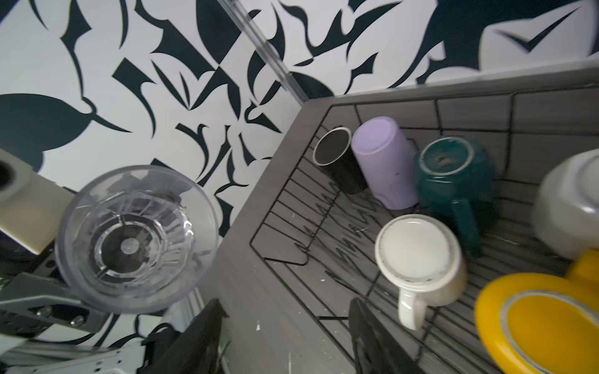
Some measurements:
Query: If arms enter from the left and right edges of the photo and the nearer arm always does the grasp, should the right arm take the teal mug?
[A] no [B] yes
Result: B
Query: If a marble started at the teal mug and rolled straight toward the left edge of the photo, would it cross the photo's centre line?
[A] no [B] yes
Result: B
Query: Judging by the camera image, is 'the gripper is not to the left of the lilac tumbler' true or false?
[A] true [B] false
Result: B
